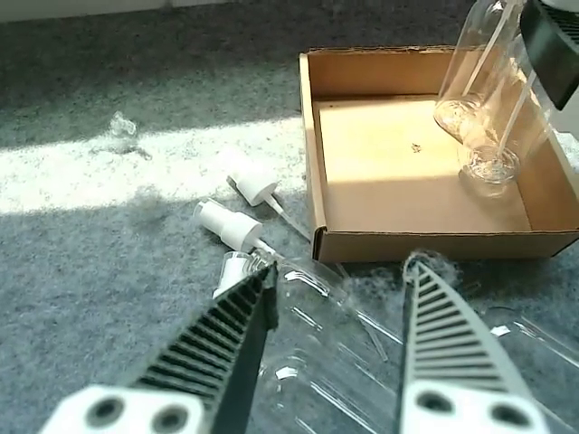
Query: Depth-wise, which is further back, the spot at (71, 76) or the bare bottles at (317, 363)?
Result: The spot at (71, 76) is deeper.
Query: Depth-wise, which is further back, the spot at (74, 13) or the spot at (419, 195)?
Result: The spot at (74, 13) is deeper.
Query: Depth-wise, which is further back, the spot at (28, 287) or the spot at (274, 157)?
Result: The spot at (274, 157) is deeper.
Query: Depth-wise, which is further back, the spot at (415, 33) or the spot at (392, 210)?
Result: The spot at (415, 33) is deeper.
